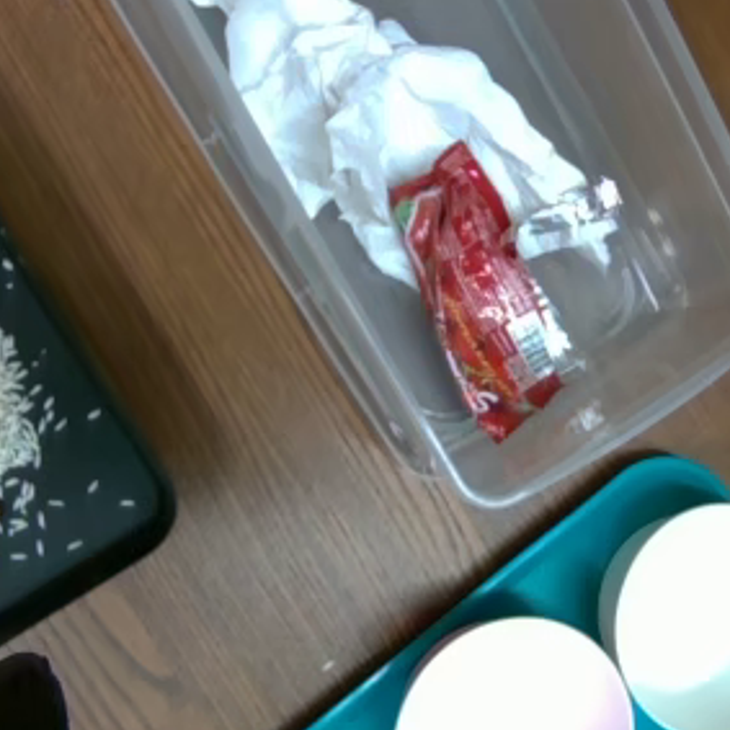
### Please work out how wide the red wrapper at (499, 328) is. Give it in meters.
0.053

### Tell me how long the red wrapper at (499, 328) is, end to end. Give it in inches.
5.0

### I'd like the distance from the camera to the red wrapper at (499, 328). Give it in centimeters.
40.8

